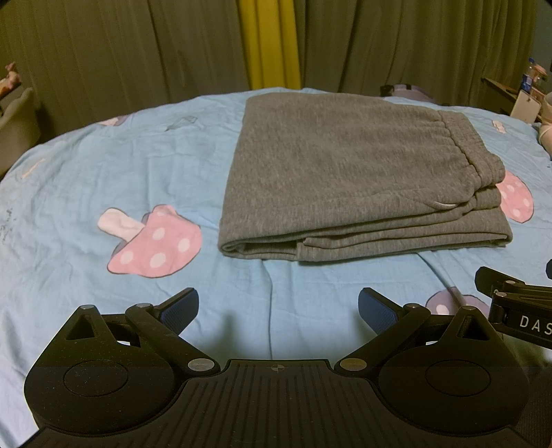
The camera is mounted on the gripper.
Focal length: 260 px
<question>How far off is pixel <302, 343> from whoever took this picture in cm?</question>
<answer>20.1</answer>
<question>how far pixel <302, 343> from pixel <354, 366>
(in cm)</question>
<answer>14.9</answer>
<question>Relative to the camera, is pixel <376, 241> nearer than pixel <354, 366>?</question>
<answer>Nope.</answer>
